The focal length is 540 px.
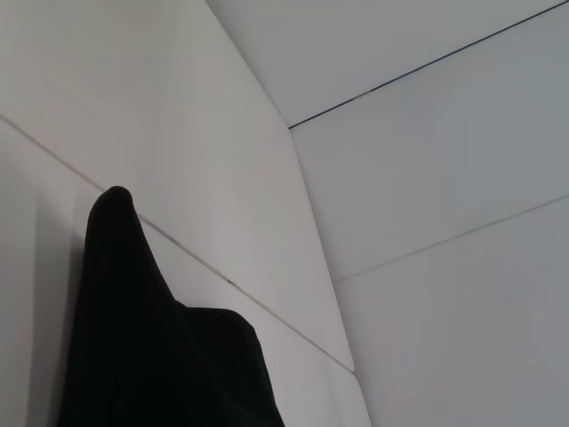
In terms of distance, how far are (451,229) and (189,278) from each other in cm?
59.6

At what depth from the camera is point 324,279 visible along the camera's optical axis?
95.7cm

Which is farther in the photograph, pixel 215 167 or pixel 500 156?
pixel 500 156

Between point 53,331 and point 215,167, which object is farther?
point 215,167

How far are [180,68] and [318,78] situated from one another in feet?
1.604

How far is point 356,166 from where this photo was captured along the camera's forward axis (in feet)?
3.527

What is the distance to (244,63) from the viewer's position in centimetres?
101.6

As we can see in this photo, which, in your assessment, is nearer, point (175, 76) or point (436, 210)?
point (175, 76)

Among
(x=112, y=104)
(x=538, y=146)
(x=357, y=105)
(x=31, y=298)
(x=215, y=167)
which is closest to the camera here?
(x=31, y=298)

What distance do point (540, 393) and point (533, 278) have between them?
17.0 centimetres

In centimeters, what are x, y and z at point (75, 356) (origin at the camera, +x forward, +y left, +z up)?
(29.8, 11.1, -7.6)

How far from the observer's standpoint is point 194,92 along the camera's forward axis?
678mm

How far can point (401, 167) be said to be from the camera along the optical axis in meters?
1.027

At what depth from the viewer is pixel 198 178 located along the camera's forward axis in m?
0.580

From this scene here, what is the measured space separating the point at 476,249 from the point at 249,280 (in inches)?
18.34

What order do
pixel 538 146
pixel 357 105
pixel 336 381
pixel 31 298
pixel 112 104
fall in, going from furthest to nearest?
pixel 357 105
pixel 538 146
pixel 336 381
pixel 112 104
pixel 31 298

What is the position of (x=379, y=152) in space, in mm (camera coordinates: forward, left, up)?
(1063, -198, 126)

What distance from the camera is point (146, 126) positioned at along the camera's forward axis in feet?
1.665

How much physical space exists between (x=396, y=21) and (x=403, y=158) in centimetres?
25.3

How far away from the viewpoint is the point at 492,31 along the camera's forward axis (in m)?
1.054

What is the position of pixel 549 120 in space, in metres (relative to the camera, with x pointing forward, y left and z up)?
(0.926, -0.460, 0.163)

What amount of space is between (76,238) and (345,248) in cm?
71.9

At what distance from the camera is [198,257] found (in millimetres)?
505
